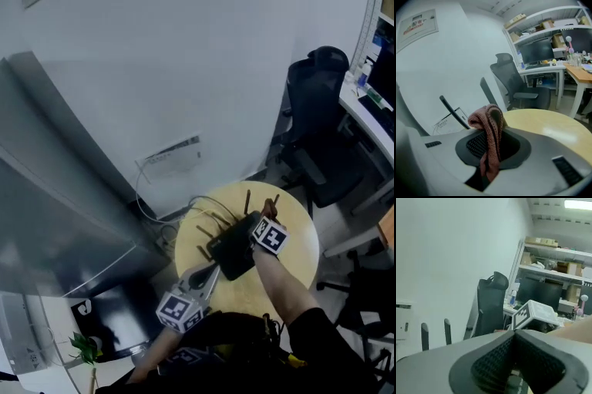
The distance from the camera to the spot at pixel 579,241 exceeds that to the spot at pixel 459,326 by 1.1m.
The distance from the camera to the spot at pixel 510,253 exceeds that to the spot at pixel 502,237 by 0.4m.
The distance from the camera to the spot at pixel 540,258 exceeds that to the spot at pixel 444,283 by 1.6m.
The spot at pixel 451,220 appears at a camera distance of 0.6m.
